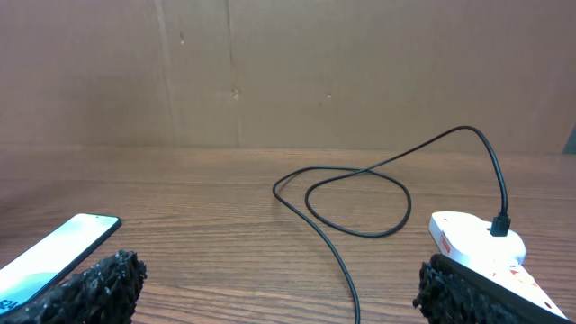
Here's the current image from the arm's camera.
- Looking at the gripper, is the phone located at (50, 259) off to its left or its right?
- left
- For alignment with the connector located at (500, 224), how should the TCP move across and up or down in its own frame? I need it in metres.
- right by 0.206 m; down by 0.099 m
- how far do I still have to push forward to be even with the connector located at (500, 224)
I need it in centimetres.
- 15.6 cm
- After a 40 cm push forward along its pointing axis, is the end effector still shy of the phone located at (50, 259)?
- no
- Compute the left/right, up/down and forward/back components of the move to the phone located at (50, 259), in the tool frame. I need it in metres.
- left by 0.278 m; down by 0.177 m; forward by 0.188 m
